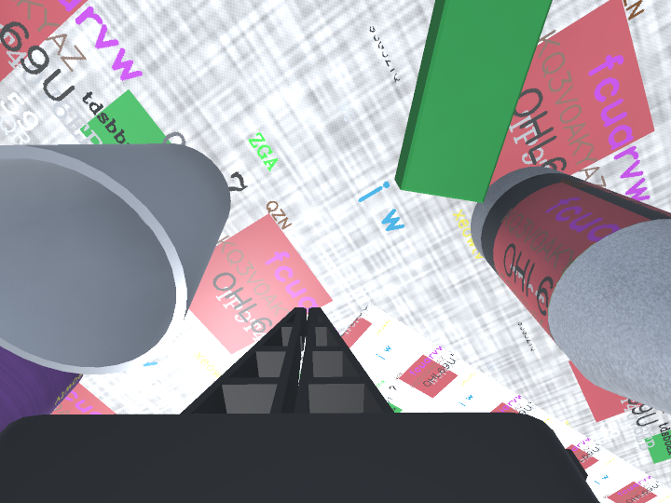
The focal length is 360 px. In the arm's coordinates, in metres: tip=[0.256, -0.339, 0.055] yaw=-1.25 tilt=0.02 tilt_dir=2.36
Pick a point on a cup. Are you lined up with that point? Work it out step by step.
Cup: pixel (101, 250)
Where the gripper would land: (318, 241)
Error right in the picture: about -0.089 m
Error up in the picture: about 0.011 m, ignoring height (the point only appears below the landing spot because of the viewpoint)
Picture right, in the arm's axes = (cos(yaw), sin(yaw)) = (cos(-1.25), sin(-1.25)) = (0.315, -0.949)
Picture up, in the arm's axes = (-sin(yaw), cos(yaw)) = (0.949, 0.315)
Move = error right * picture right + error up * picture up = -0.089 * (0.315, -0.949) + 0.011 * (0.949, 0.315) = (-0.018, 0.088) m
Goal = tip + move = (0.256, -0.339) + (-0.018, 0.088) = (0.238, -0.251) m
Distance to move = sqrt((-0.018)^2 + 0.088^2) = 0.090 m
Lined up (within 0.02 m)? 0.090 >= 0.02, so no
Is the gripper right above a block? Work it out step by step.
Block: pixel (467, 94)
Where the gripper would land: (318, 241)
Error right in the picture: about 0.059 m
Error up in the picture: about 0.069 m
Picture right, in the arm's axes = (cos(yaw), sin(yaw)) = (cos(-1.25), sin(-1.25)) = (0.315, -0.949)
Picture up, in the arm's axes = (-sin(yaw), cos(yaw)) = (0.949, 0.315)
Move = error right * picture right + error up * picture up = 0.059 * (0.315, -0.949) + 0.069 * (0.949, 0.315) = (0.084, -0.034) m
Goal = tip + move = (0.256, -0.339) + (0.084, -0.034) = (0.340, -0.373) m
Distance to move = sqrt(0.084^2 + (-0.034)^2) = 0.091 m
Lined up (within 0.02 m)? 0.091 >= 0.02, so no
